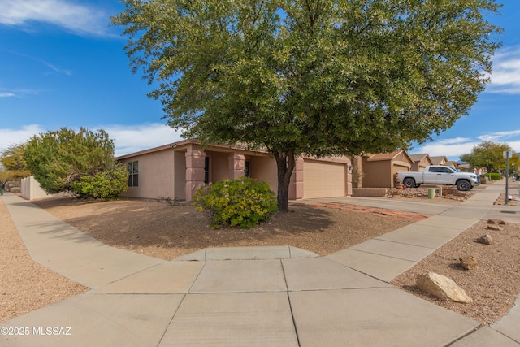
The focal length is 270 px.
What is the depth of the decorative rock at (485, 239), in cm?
616.0
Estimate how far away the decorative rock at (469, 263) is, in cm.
457.8
